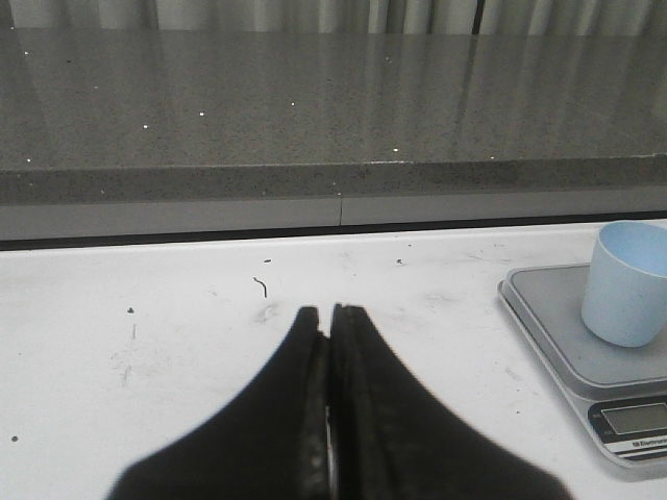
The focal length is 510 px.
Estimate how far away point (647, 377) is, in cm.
39.4
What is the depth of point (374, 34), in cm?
108.1
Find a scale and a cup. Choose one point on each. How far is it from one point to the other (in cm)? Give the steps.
Scale: at (612, 384), depth ~ 38.8 cm
Cup: at (623, 309), depth ~ 39.5 cm
Difference across the image ~ 5.7 cm
Depth difference = 39.5 - 38.8 = 0.7 cm
Total distance = sqrt(difference across the image**2 + depth difference**2) = sqrt(5.7**2 + 0.7**2) = 5.7 cm
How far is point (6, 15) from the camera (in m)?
1.00
